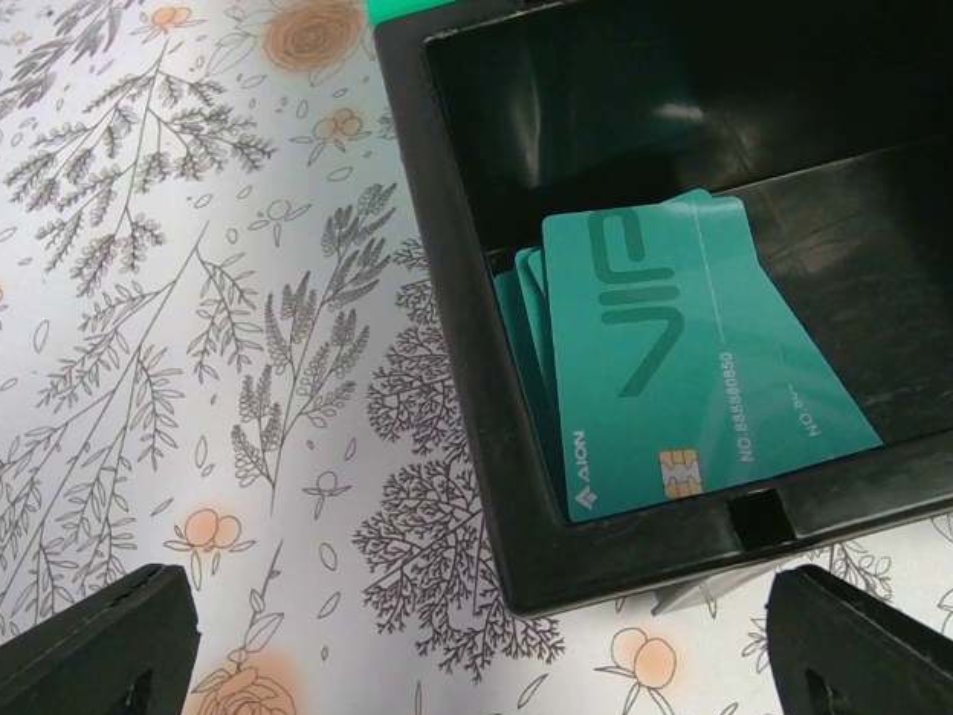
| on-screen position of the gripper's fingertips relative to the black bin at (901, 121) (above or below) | below |
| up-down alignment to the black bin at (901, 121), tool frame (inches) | 2.2 up |
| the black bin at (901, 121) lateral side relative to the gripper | right |
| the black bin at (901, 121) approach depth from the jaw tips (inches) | 5.2 |
